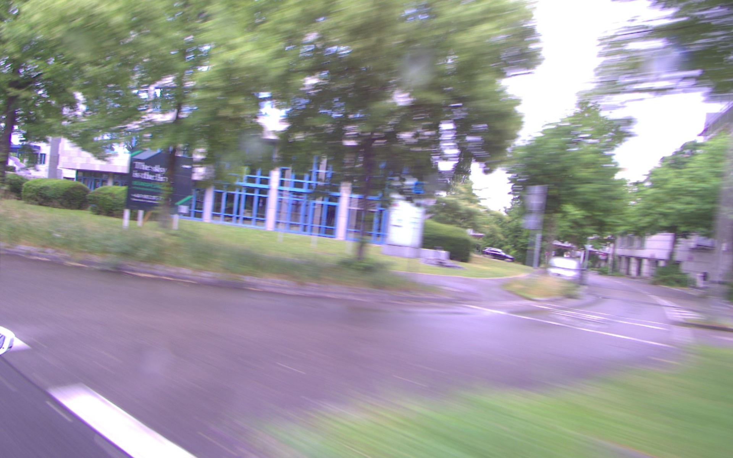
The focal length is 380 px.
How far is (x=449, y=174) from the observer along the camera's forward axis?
12251mm

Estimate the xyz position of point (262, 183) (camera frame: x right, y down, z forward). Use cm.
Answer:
(-836, -424, 2991)

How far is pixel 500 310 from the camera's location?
34.7 feet

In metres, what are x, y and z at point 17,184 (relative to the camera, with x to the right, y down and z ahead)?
(-27.83, -4.17, 29.91)

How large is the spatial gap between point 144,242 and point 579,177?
1612 centimetres

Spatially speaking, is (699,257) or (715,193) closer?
(715,193)

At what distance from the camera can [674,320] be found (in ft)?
42.3

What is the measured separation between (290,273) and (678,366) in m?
8.14

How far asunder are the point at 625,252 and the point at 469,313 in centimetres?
5707

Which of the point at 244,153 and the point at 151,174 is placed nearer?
the point at 244,153

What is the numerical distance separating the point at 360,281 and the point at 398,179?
11.2 feet

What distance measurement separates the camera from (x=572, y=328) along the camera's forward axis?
9109 millimetres

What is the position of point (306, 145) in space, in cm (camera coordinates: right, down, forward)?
(-237, -344, 1445)

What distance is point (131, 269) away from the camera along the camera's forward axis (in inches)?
364

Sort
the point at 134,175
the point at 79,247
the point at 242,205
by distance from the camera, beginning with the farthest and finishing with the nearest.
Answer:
the point at 242,205
the point at 134,175
the point at 79,247

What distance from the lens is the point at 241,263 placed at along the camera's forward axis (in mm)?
9744

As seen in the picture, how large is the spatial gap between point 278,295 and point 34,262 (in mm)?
5964

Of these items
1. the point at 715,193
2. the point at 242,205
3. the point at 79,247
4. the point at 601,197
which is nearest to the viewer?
the point at 79,247

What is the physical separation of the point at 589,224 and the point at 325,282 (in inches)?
931

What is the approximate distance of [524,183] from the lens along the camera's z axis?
16.7 meters

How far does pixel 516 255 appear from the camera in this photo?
54882 millimetres

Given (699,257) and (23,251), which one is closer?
(23,251)

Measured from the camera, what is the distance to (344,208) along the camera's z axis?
93.7 feet
